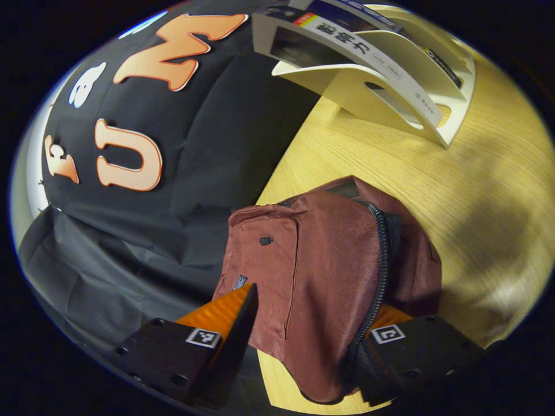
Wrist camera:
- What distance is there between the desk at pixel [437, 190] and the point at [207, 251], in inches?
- Straight line: 31 in.
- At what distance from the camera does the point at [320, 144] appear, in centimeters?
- The point at [320, 144] sits about 42 cm away.
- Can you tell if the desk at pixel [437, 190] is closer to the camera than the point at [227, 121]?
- yep
